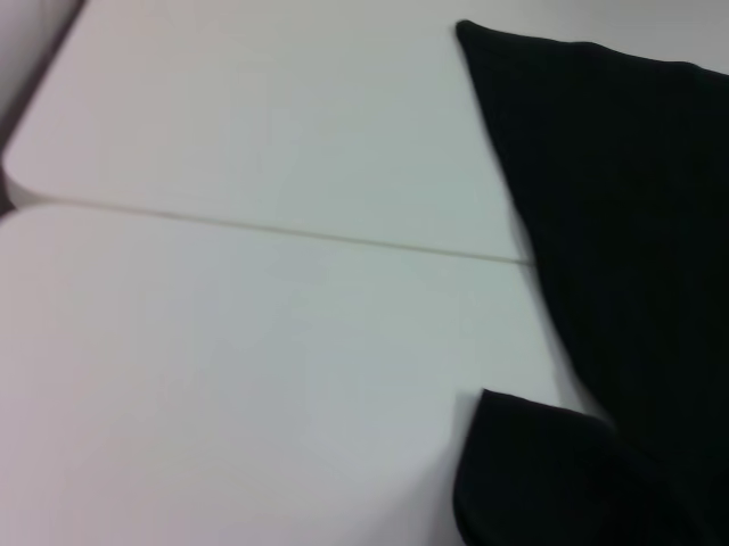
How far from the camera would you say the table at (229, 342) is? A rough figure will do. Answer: 29 centimeters
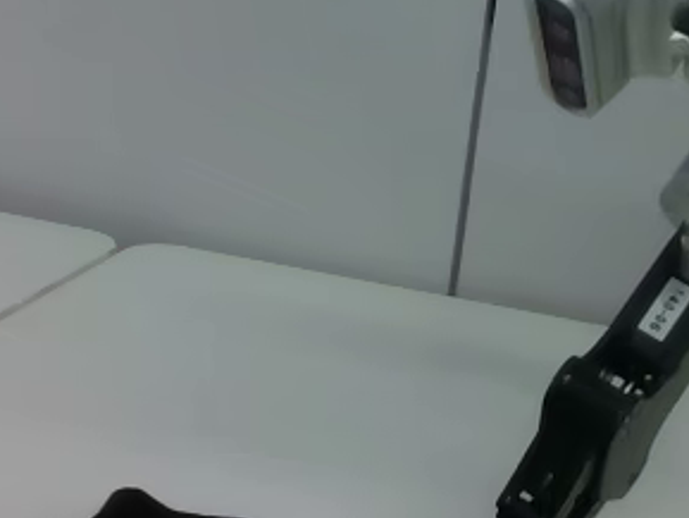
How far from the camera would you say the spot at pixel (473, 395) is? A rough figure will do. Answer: 71 centimeters
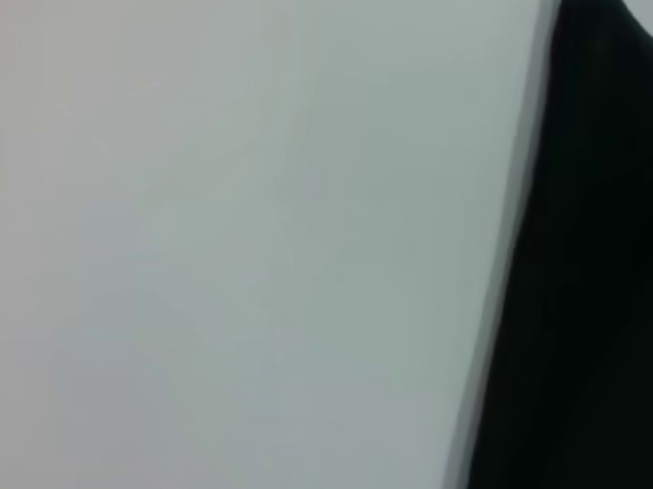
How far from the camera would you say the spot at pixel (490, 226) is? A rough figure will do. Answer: 25 centimeters
